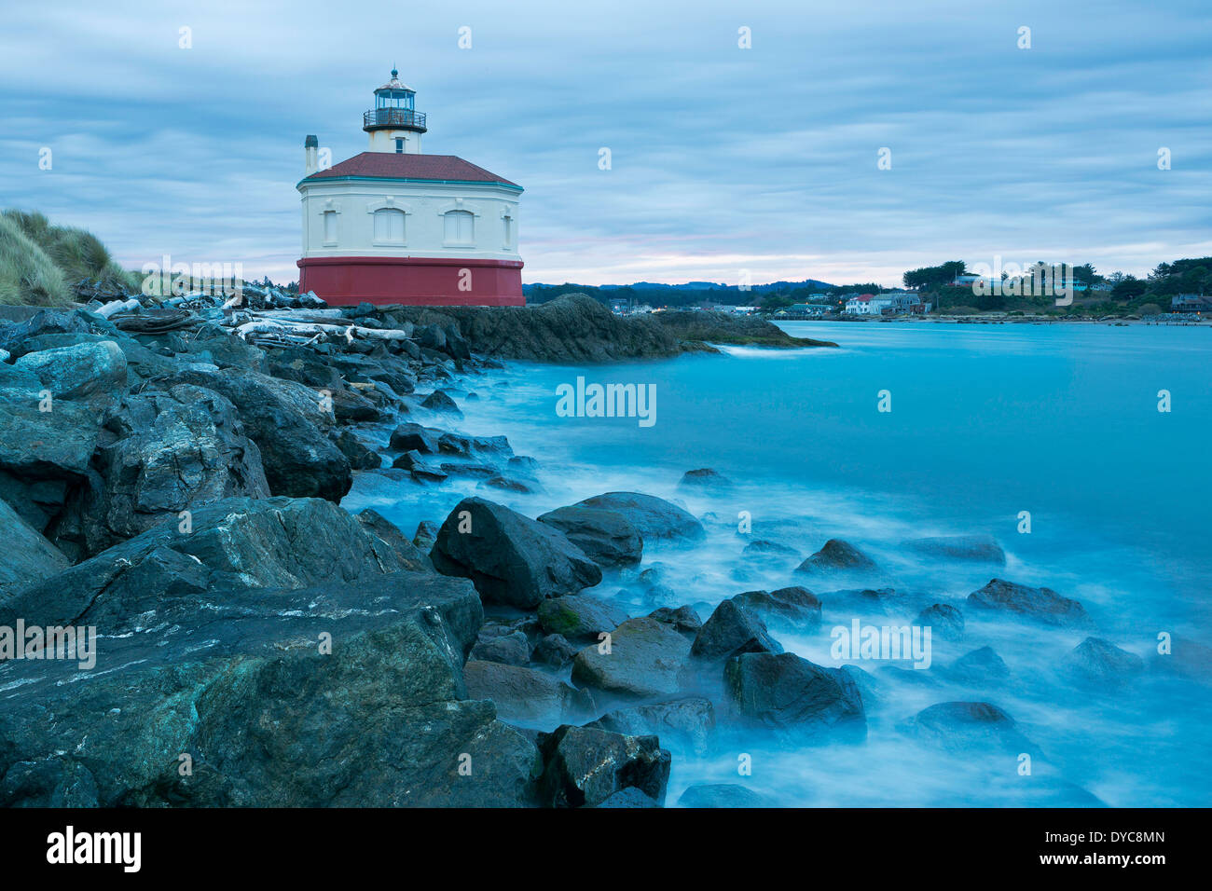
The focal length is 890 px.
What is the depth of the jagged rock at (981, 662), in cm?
563.3
